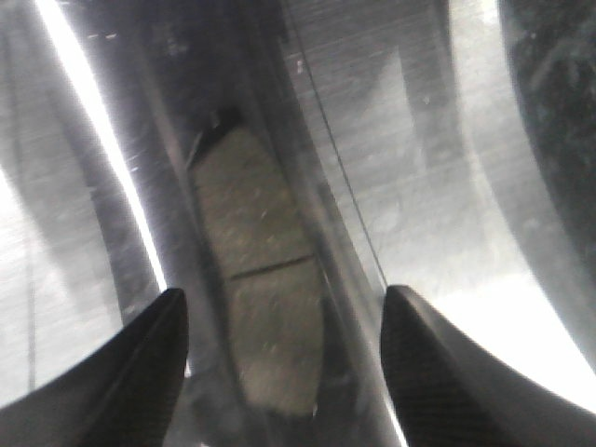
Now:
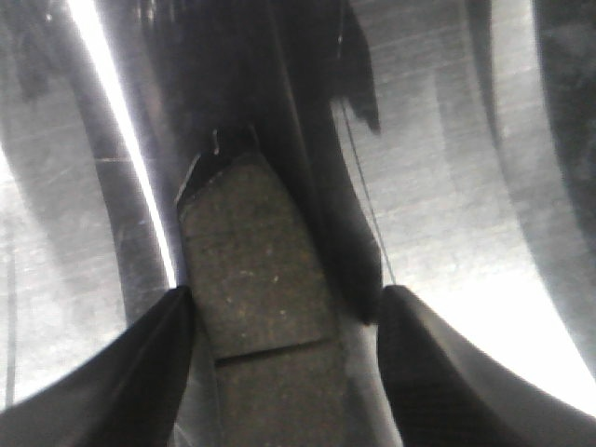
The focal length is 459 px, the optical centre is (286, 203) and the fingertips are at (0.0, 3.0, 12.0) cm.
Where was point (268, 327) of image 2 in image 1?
[260, 250]
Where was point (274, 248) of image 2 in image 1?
[260, 190]
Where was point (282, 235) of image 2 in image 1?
[266, 180]
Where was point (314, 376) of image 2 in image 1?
[297, 287]
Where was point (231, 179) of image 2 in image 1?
[227, 143]
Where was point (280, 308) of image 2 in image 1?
[268, 236]
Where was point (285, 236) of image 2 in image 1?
[268, 181]
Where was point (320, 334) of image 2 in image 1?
[299, 254]
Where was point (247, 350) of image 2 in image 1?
[246, 269]
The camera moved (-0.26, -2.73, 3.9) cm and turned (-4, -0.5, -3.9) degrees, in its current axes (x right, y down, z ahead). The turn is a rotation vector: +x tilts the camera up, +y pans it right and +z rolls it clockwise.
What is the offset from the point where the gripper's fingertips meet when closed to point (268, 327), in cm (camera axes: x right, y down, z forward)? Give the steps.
In image 1: (260, 250)
Lens distortion: small
With the camera's turn undone = (260, 250) rotated by (4, 0.5, 3.9) degrees = (262, 216)
Shift in y = 216 - 327 = -111 px
Pixels from centre = 216 - 203 = 13 px
Depth = (focal length * move down - pixels from centre * move ahead) / shift = (459 * (-2.73) - 13 * 3.9) / (-111) = (-1253.07 - 50.7) / (-111) = -1303.77 / (-111) = 11.7 cm
Right of the camera = (x - centre x) * depth / focal length = (268 - 286) * 11.7 / 459 = -0.5 cm
Down from the camera = (y - centre y) * depth / focal length = (327 - 203) * 11.7 / 459 = 3.2 cm
Offset = (right, down, depth) - fingertips = (-0.5, 3.2, 11.7) - (0.0, 3.0, 12.0) = (-0.5, 0.2, -0.3) cm
Between the fingers? yes
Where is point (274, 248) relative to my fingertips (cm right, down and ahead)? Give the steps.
In image 1: (260, 190)
Lens distortion: small
With the camera's turn undone = (260, 190) rotated by (4, 0.5, 3.9) degrees = (266, 156)
Shift in y = 156 - 248 = -92 px
Pixels from centre = 156 - 203 = -47 px
Depth = (focal length * move down - pixels from centre * move ahead) / shift = (459 * (-2.73) - (-47) * 3.9) / (-92) = (-1253.07 - (-183.3)) / (-92) = -1069.77 / (-92) = 11.6 cm
Right of the camera = (x - centre x) * depth / focal length = (274 - 286) * 11.6 / 459 = -0.3 cm
Down from the camera = (y - centre y) * depth / focal length = (248 - 203) * 11.6 / 459 = 1.1 cm
Offset = (right, down, depth) - fingertips = (-0.3, 1.1, 11.6) - (0.0, 3.0, 12.0) = (-0.3, -1.9, -0.4) cm
Between the fingers? no
